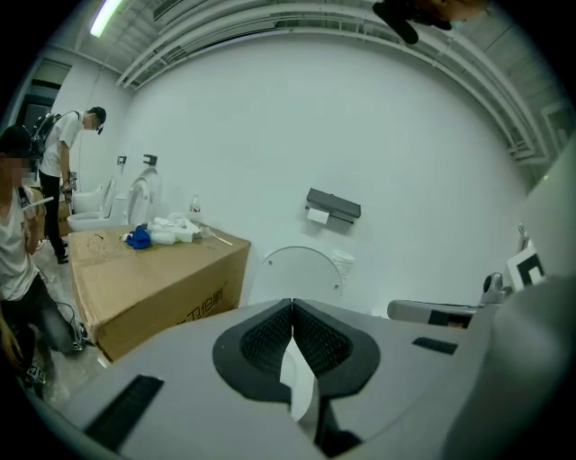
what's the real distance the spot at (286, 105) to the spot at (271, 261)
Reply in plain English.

Around 914 millimetres.

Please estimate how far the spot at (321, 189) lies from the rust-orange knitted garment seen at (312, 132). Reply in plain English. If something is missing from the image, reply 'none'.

none

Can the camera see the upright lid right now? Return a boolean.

true

